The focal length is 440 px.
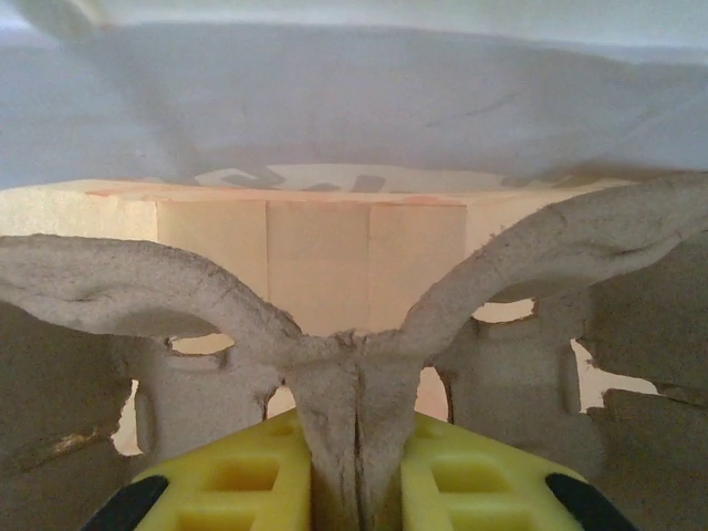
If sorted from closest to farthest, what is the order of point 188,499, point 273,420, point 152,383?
point 188,499 → point 273,420 → point 152,383

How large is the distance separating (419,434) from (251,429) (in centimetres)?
3.0

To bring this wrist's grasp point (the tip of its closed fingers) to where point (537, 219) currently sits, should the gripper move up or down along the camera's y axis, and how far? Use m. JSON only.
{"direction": "up", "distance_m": 0.043}

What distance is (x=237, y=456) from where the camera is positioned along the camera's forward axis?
0.071m

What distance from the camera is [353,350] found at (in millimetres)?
68

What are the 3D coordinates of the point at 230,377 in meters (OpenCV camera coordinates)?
(-0.029, 0.027, 0.106)

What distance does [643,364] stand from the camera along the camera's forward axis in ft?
0.408

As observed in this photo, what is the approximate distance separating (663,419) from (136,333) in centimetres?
14.3

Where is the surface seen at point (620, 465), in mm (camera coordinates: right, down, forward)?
(82, 60, 130)

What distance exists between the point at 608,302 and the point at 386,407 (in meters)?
0.087

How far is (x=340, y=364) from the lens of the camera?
2.71 inches

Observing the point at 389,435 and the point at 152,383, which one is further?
the point at 152,383

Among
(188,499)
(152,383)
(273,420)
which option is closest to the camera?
(188,499)

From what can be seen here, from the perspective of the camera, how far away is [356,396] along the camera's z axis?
0.224 ft

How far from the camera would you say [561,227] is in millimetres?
69

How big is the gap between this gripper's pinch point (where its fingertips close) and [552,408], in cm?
6.2

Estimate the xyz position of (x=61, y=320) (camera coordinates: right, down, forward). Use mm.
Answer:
(-53, 10, 80)

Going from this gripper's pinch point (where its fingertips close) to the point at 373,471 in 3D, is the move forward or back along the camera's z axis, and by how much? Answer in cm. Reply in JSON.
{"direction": "back", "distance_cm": 2.7}

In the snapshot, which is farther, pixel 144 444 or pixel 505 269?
pixel 144 444

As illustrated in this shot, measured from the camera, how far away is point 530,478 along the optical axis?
6.2 centimetres

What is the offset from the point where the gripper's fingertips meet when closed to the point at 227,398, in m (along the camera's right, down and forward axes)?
(-0.031, -0.003, 0.013)

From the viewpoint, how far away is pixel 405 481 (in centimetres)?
6.3

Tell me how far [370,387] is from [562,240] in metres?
0.040

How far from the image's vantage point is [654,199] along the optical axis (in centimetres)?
7.4

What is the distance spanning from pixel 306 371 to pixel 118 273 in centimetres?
3.3

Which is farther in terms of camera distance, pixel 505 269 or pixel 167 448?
pixel 167 448
